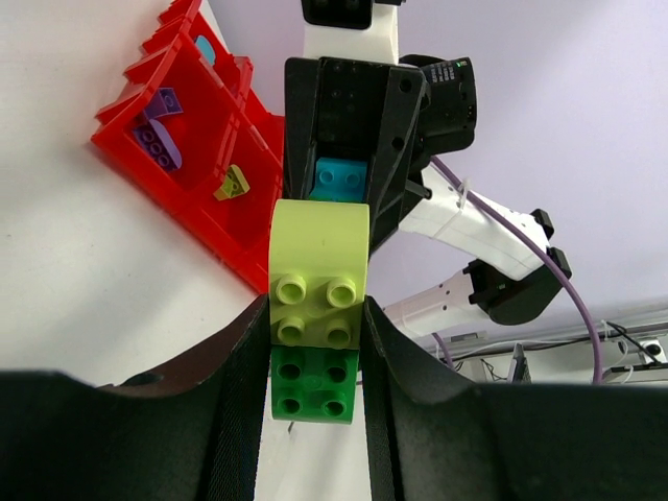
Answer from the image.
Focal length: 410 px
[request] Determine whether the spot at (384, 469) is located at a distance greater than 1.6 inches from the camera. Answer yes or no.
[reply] Yes.
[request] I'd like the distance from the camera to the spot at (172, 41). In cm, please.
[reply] 47.1
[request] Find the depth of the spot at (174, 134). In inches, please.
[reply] 21.8
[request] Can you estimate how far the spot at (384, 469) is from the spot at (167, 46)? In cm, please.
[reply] 51.6
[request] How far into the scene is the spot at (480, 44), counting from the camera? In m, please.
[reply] 0.687
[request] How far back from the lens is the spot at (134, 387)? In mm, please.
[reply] 68
